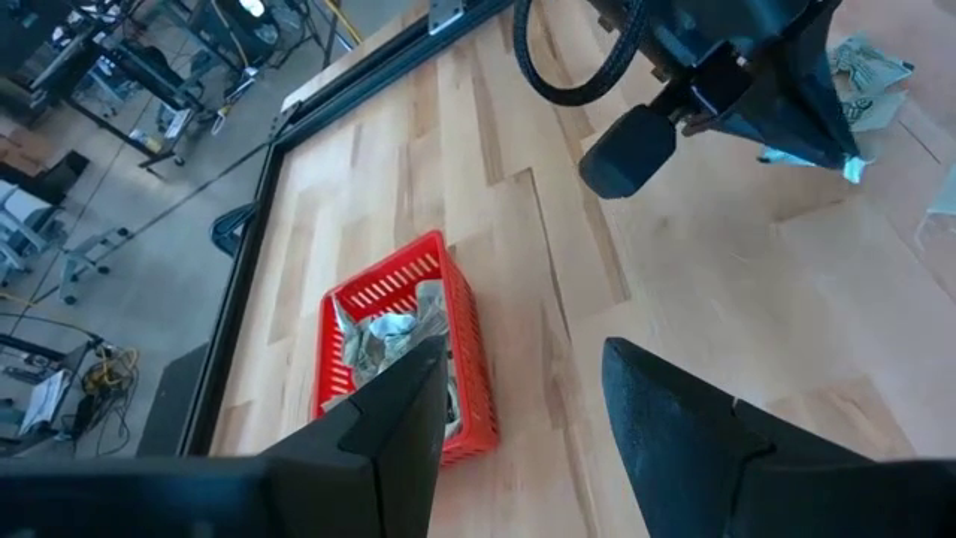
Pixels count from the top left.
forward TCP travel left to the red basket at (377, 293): 10 inches.
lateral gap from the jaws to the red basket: 4 inches left.
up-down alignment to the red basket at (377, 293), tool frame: 3 inches down.
